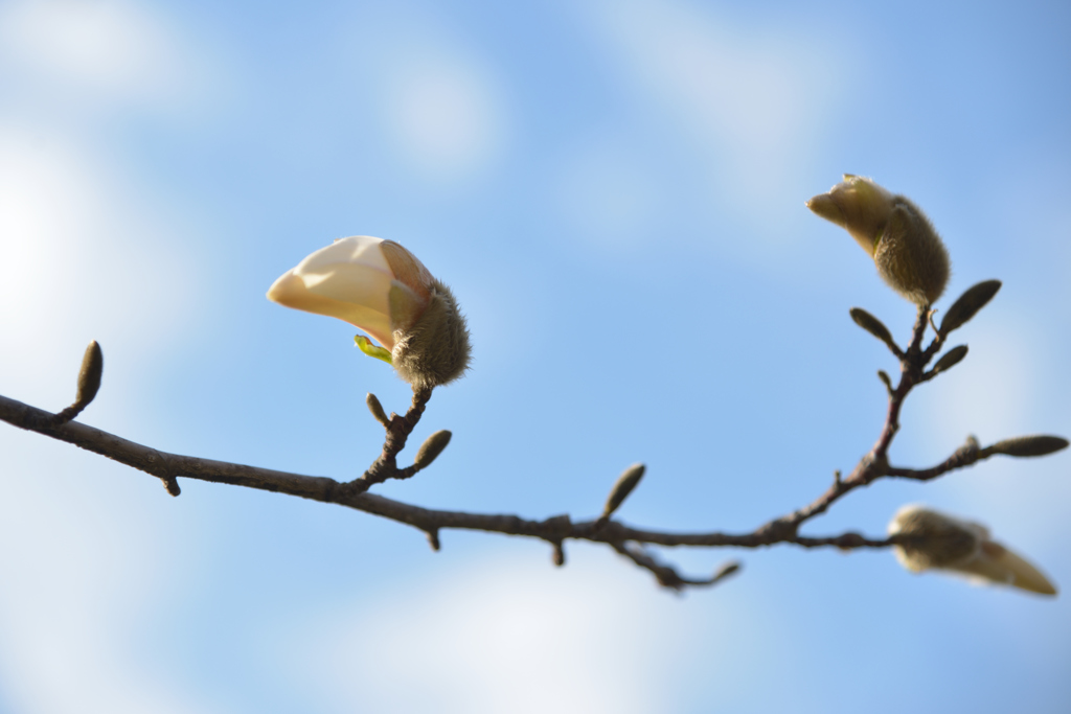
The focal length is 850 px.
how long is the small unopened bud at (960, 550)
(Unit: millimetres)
close to 40 mm
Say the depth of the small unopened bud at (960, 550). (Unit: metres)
The depth is 0.192 m.
